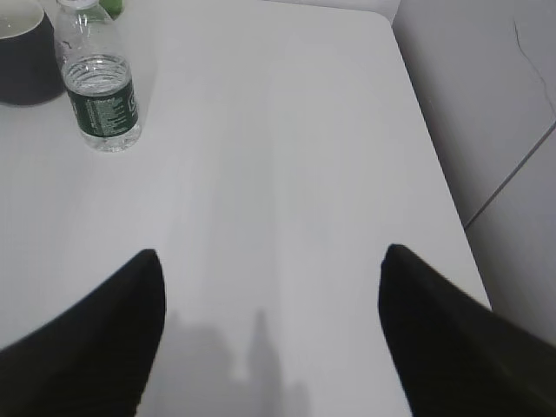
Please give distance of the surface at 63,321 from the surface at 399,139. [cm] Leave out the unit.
47.1
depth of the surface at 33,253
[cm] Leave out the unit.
35.5
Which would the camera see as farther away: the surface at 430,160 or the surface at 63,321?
surface at 430,160
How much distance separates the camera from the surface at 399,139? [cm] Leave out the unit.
50.7
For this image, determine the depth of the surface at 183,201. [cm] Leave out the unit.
40.8
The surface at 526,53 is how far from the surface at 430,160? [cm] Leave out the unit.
14.1
